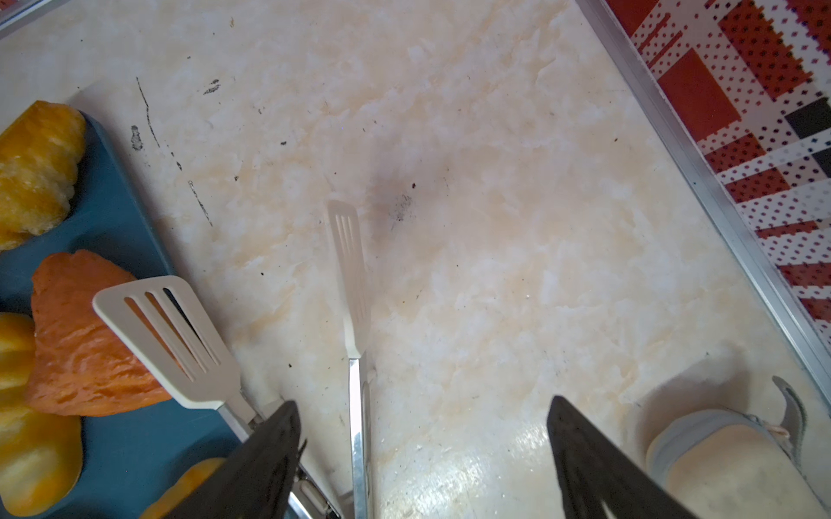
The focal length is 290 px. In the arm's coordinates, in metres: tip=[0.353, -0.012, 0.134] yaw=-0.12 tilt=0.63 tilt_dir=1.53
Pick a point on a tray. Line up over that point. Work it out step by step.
Tray: at (143, 446)
Going straight down, the gripper lands at: (426, 354)
Error right in the picture ~ -0.209 m
Error up in the picture ~ -0.061 m
Picture right, in the arm's axes = (cos(yaw), sin(yaw)) = (cos(-0.12), sin(-0.12)) = (0.993, -0.120)
Picture up, in the arm's axes = (-sin(yaw), cos(yaw)) = (0.120, 0.993)
Move = error right * picture right + error up * picture up = -0.209 * (0.993, -0.120) + (-0.061) * (0.120, 0.993) = (-0.215, -0.035) m
Target = tip + move = (0.353, -0.012) + (-0.215, -0.035) = (0.138, -0.047) m
Distance to move = sqrt((-0.215)**2 + (-0.035)**2) = 0.218 m
Lined up before moving (within 0.02 m)? 0.218 >= 0.02, so no
